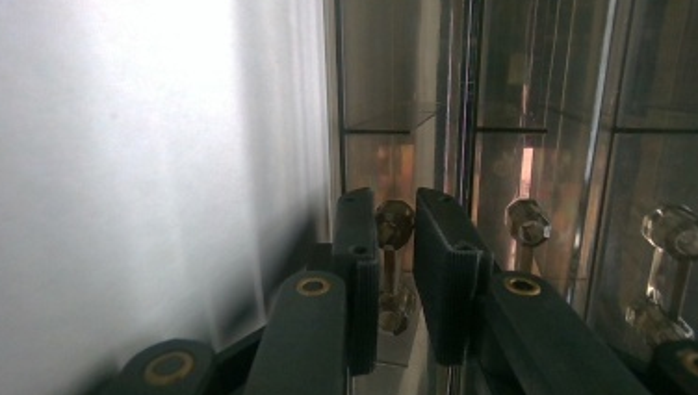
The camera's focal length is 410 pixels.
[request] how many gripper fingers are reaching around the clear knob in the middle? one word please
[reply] two
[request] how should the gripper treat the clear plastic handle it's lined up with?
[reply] grip it gently but firmly and pull slowly so the clear plastic doesn't crack or slip.
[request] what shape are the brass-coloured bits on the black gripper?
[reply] they're round, like little rings.
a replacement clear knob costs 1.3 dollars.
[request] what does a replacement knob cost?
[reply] a replacement knob costs 1.3 dollars.
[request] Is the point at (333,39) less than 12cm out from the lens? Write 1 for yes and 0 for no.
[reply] 1
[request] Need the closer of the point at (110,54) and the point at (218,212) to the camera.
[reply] The point at (110,54)
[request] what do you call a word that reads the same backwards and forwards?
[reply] it's called a palindrome.
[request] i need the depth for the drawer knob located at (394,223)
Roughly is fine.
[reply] About 9cm
